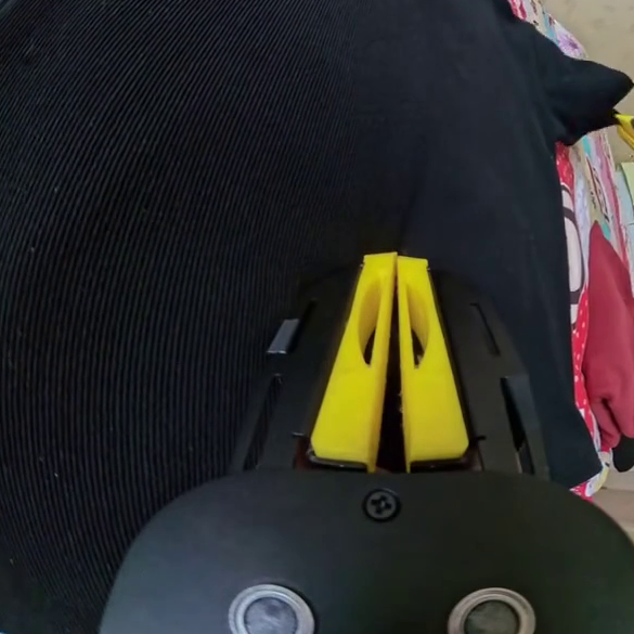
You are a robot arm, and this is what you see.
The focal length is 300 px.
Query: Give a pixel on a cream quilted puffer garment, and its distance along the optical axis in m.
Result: I don't see a cream quilted puffer garment.
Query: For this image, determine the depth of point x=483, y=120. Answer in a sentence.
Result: The range from the camera to point x=483, y=120 is 0.179 m.
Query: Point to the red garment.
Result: x=619, y=354
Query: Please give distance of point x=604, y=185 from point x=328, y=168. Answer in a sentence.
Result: The straight-line distance between point x=604, y=185 and point x=328, y=168 is 0.969 m.
